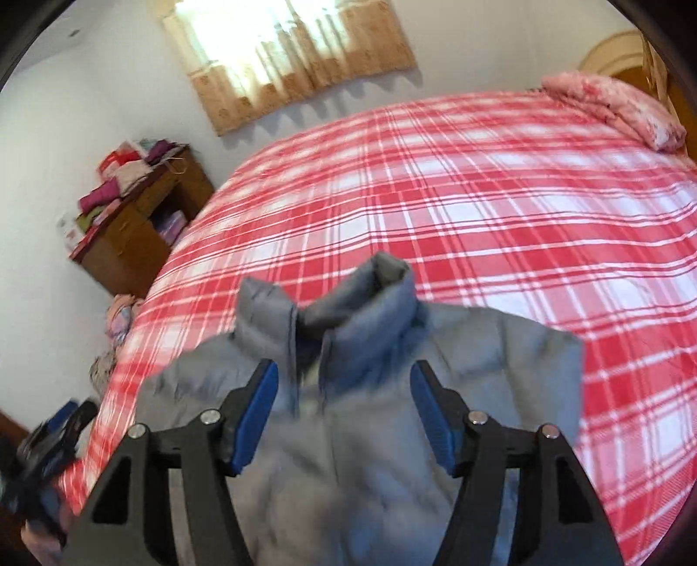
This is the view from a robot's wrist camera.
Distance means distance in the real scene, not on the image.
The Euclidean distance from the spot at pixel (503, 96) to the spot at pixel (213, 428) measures 121.4 cm.
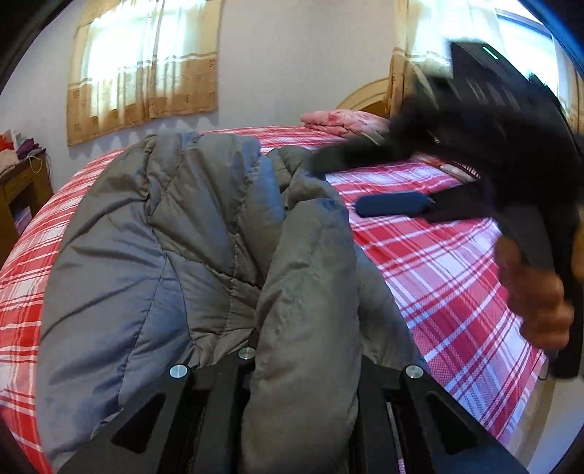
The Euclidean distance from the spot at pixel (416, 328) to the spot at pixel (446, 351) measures 4.5 cm.
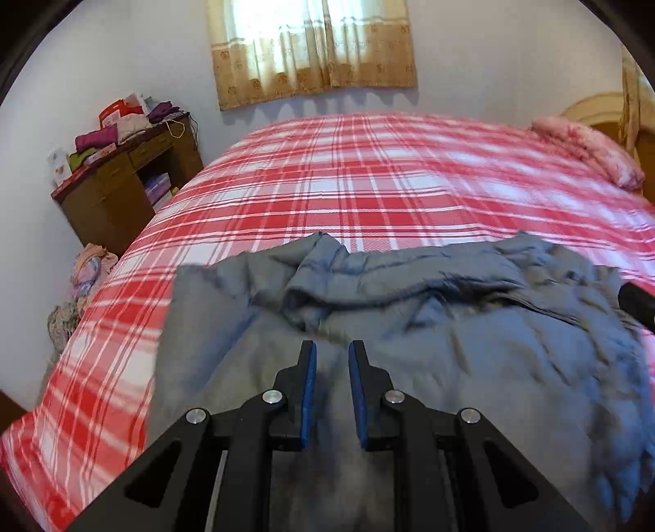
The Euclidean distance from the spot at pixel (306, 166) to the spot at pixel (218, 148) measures 190.9 cm.
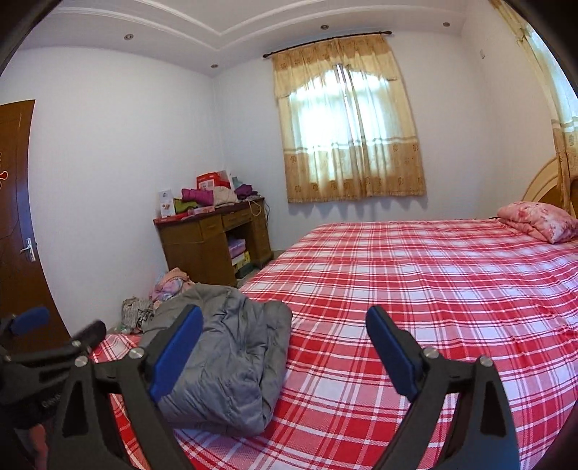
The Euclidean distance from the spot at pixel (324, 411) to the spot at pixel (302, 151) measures 233.7 cm.
